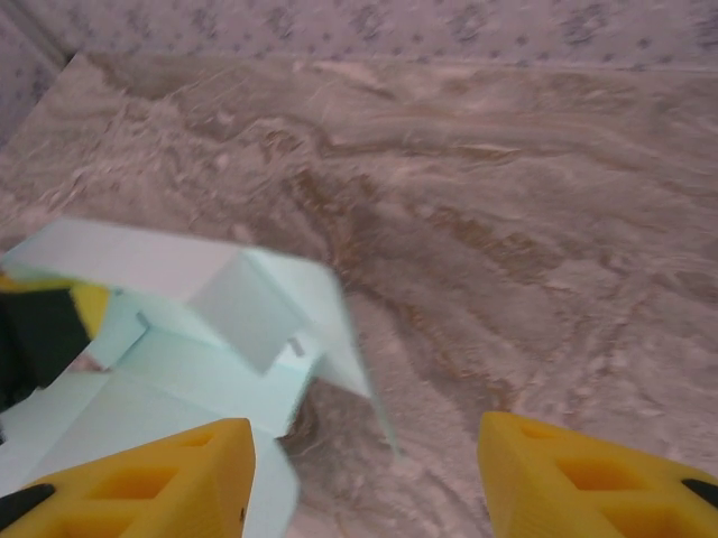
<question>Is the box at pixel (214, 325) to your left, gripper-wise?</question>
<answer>yes</answer>
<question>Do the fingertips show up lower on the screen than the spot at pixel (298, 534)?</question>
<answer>no</answer>
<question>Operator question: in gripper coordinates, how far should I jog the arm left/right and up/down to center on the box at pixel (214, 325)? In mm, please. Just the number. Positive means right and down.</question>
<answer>(-61, 26)</answer>
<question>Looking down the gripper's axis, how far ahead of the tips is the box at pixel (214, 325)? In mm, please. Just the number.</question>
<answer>85</answer>
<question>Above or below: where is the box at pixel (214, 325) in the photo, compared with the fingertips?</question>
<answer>above</answer>
